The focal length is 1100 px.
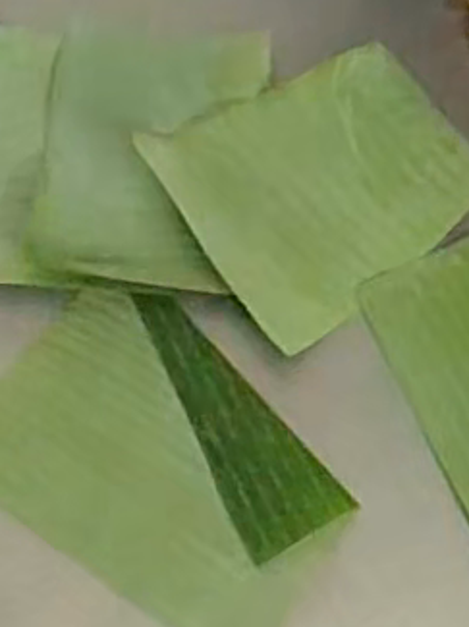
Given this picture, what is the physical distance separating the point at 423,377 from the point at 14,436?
0.205 metres

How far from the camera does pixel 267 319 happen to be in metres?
0.550

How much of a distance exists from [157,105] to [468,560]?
0.934 feet

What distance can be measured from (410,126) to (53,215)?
18.8 centimetres

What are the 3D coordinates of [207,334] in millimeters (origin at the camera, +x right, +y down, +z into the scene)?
(-13, 11, 539)

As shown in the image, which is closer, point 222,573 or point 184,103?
point 222,573

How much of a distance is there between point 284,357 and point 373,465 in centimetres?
6.9

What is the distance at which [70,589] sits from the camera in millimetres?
515

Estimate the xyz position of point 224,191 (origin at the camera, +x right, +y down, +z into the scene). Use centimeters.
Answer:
(-0.5, -6.2, 57.9)

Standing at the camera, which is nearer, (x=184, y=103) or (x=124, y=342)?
(x=124, y=342)

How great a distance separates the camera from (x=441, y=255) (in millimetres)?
567

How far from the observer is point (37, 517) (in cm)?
52.5

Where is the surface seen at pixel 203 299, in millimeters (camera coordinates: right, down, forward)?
(-15, -6, 542)

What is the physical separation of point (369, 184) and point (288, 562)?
0.652ft

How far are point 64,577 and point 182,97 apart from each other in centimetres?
25.7

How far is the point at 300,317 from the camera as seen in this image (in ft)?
1.813

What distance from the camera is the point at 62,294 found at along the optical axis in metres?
0.546

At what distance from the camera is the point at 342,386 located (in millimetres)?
542

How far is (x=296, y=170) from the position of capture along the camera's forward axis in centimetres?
57.8

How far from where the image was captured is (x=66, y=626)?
508 mm

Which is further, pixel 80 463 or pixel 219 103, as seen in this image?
pixel 219 103
